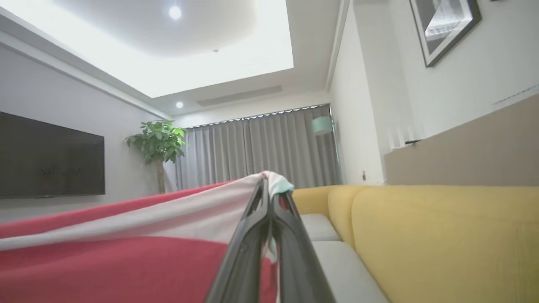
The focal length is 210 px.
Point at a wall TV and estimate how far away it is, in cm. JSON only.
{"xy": [51, 156], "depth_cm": 190.0}
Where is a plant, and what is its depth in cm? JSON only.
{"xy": [158, 143], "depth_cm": 302.7}
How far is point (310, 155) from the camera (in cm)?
355.3
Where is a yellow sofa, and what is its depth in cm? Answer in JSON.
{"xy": [420, 235], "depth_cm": 49.5}
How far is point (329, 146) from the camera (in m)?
3.51
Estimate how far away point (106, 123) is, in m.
2.64
